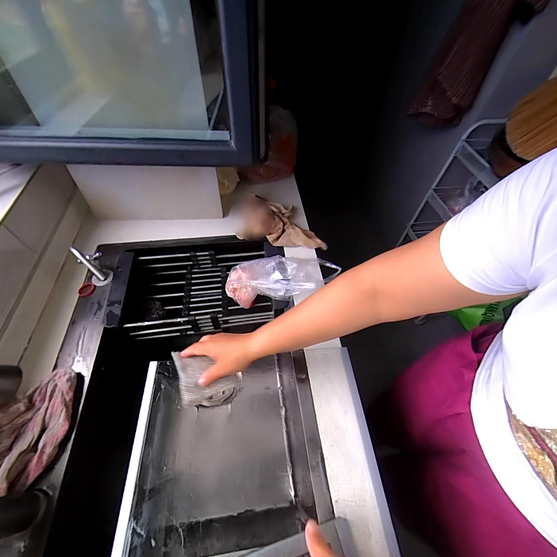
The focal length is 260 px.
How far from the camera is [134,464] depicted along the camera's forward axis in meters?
0.382

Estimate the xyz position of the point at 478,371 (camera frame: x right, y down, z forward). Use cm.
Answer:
(29.9, 13.8, 39.4)

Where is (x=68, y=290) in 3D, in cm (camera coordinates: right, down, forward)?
(-44.2, 2.6, 55.7)

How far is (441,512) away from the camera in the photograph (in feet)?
1.634

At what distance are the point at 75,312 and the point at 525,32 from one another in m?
1.374

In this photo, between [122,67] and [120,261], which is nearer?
[120,261]

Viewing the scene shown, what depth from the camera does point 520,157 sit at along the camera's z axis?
0.741 meters

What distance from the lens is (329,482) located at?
0.383 metres

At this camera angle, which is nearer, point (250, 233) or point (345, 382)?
point (345, 382)

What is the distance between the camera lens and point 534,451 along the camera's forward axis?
23.8 centimetres

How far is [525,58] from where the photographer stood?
825 mm

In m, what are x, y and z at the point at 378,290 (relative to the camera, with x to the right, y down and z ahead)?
(0.127, 0.015, 0.337)

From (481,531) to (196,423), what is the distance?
0.511 m

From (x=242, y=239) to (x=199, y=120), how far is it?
0.645 meters

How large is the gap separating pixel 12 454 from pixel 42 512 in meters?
0.088

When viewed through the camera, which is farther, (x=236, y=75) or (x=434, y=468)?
(x=434, y=468)

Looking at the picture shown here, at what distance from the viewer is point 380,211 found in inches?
62.14

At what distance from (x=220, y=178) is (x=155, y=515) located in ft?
2.242

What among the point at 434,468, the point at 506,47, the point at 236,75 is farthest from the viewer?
the point at 506,47

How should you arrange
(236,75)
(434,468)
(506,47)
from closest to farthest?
(236,75)
(434,468)
(506,47)

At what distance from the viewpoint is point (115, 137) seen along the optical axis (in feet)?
1.599

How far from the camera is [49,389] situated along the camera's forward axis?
16.71 inches

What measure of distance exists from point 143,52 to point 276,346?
3.254 feet
